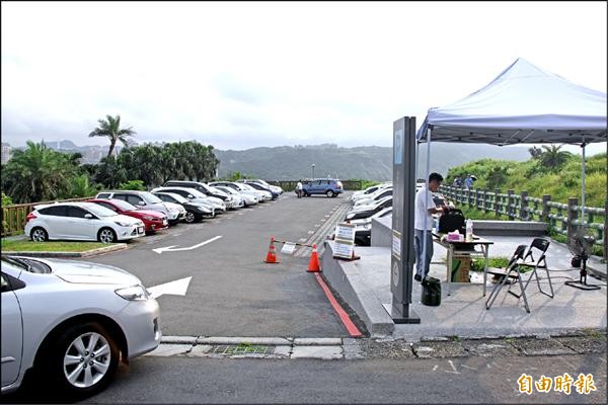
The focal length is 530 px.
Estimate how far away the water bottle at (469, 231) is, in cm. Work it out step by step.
Opposite edges: (469, 218), (469, 241)
Real size ≈ 36.8 cm
Size in pixels = 241 - 218 = 23 px
Depth = focal length · real size / size in pixels = 530 · 36.8 / 23 = 848.0 cm
